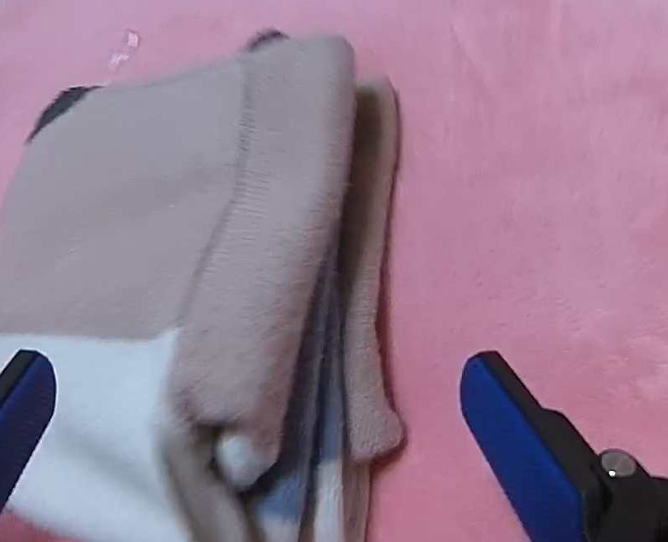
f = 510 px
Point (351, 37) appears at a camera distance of 25.3 centimeters.
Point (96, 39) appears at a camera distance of 40.1 centimeters.
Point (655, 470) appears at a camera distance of 13.2 centimeters.
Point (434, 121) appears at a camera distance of 21.4 centimeters.
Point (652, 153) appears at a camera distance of 16.9 centimeters.
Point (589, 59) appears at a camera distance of 19.2 centimeters.
